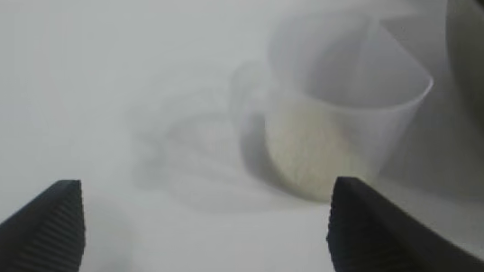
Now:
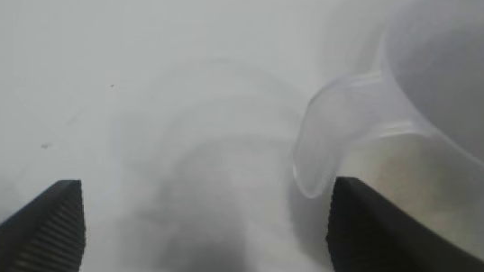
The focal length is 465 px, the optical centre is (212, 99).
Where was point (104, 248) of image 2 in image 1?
[134, 182]
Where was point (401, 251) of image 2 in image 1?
on the gripper
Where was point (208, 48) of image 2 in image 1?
[193, 51]
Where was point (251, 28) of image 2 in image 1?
[223, 34]
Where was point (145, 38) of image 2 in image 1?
[148, 48]
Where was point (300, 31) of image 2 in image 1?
[260, 34]
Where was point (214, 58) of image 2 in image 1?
[198, 57]
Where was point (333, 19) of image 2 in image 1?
[284, 22]
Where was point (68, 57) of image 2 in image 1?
[94, 66]
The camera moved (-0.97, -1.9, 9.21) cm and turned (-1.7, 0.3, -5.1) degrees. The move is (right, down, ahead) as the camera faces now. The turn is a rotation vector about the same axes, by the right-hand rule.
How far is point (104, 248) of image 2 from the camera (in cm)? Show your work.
Match in image 1: (134, 182)
Lens distortion: small
With the camera's turn undone = (134, 182) rotated by (1.7, -0.3, 5.1) degrees = (125, 161)
Disparity in y = 161 - 248 = -87 px
Pixels from centre = 161 - 99 = 62 px
Depth = (focal length · move down - pixels from centre · move ahead) / disparity = (465 · (-1.9) - 62 · 9.21) / (-87) = (-883.5 - 571.02) / (-87) = -1454.52 / (-87) = 16.7 cm
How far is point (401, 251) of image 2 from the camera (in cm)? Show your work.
Match in image 1: it moves with the camera, so can't triangulate
Depth ≈ 8.5 cm
